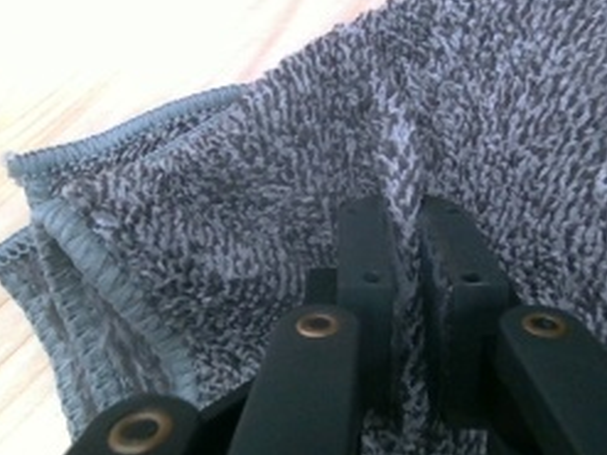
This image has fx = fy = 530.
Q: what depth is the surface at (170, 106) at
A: 17.4 centimetres
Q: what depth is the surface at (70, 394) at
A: 13.0 centimetres
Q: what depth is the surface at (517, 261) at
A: 9.4 centimetres
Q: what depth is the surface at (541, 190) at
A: 9.4 centimetres
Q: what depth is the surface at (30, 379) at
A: 15.9 centimetres
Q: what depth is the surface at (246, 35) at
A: 18.4 centimetres
